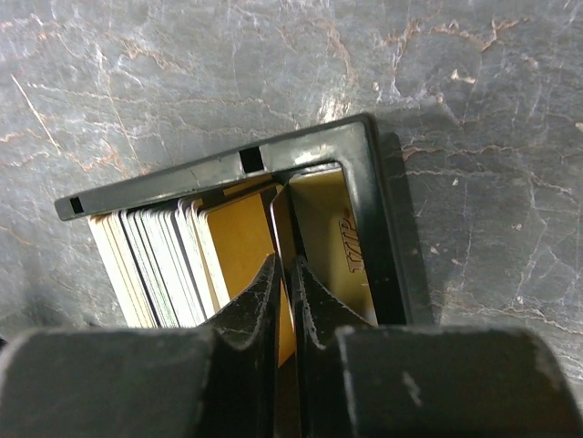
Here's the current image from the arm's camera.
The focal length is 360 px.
What distance is the surface at (264, 418) from the camera at?
=> about 7.1 cm
Estimate the distance that separates the surface at (418, 256) and the surface at (264, 418).
=> about 12.0 cm
how far behind the surface at (509, 122), depth-wise, is the surface at (479, 321)?
=> about 2.8 cm
